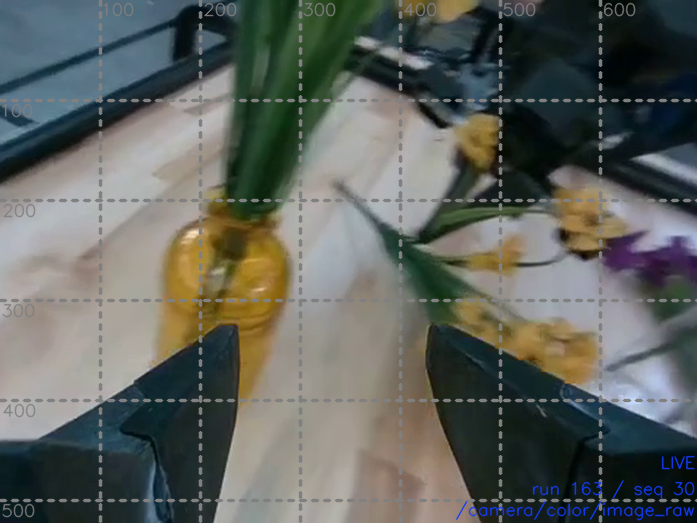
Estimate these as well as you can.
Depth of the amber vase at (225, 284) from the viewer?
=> Approximately 20.7 cm
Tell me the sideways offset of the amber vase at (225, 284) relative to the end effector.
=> Left 3.9 cm
